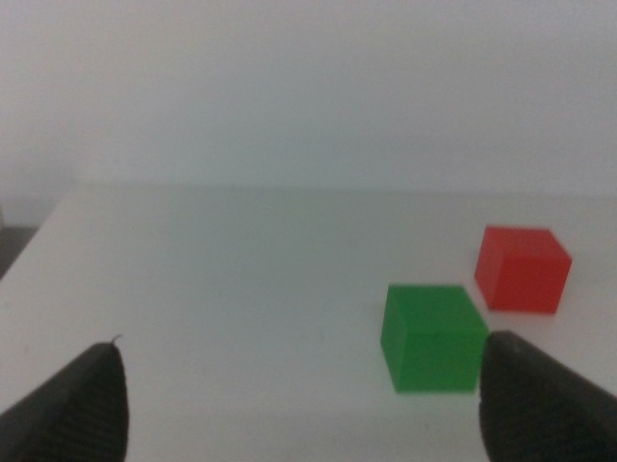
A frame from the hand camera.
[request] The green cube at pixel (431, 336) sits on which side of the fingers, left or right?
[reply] That's right.
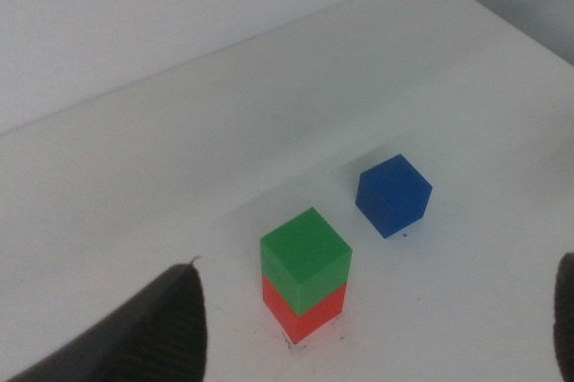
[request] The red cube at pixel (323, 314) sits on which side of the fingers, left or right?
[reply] That's left.
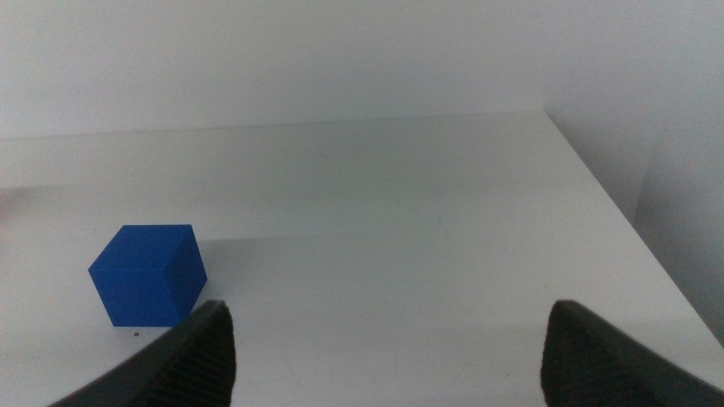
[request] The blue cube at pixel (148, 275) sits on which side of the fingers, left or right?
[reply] That's left.
